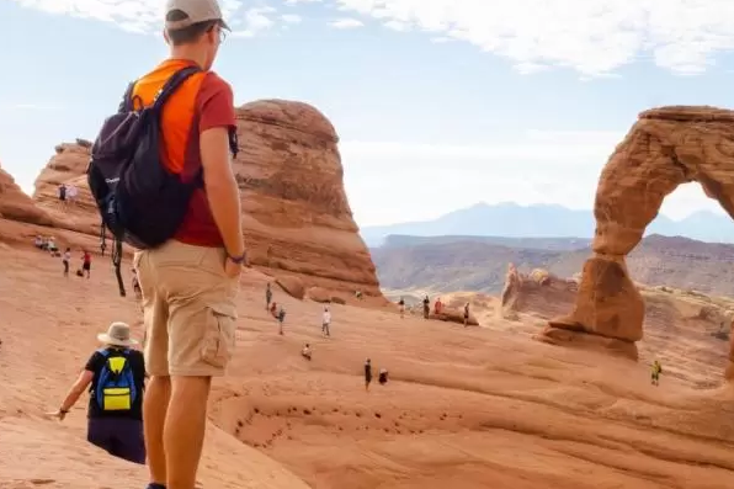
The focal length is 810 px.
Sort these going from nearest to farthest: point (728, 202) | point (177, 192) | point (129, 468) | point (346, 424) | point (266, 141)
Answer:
point (177, 192) < point (129, 468) < point (346, 424) < point (728, 202) < point (266, 141)

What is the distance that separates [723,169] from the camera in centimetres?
2160

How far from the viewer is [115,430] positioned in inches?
251

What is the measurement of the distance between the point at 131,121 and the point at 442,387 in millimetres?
16957

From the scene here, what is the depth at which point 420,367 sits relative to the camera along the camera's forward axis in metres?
21.3

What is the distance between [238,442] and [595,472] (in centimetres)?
839

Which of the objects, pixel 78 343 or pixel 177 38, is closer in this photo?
pixel 177 38

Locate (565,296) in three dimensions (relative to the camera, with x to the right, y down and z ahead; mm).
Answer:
(13154, 3425, 52626)

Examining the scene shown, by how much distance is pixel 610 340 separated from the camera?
969 inches

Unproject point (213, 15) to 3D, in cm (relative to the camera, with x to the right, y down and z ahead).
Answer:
(-70, -106, 393)

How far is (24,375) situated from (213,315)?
29.0 feet

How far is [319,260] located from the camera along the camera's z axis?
39432mm

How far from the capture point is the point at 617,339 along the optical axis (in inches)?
972

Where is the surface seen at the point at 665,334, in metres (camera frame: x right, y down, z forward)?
(16.96, 5.09, 44.64)

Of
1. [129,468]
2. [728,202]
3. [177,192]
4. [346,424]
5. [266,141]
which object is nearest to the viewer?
[177,192]

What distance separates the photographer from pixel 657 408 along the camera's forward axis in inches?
732

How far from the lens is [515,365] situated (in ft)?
70.5

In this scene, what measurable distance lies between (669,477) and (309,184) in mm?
27777

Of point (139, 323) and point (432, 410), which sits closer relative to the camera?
point (432, 410)

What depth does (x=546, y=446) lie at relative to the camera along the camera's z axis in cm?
1733

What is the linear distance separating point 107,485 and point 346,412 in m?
12.9

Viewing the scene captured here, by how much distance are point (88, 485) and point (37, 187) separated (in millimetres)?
43837

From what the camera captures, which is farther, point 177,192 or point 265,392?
point 265,392
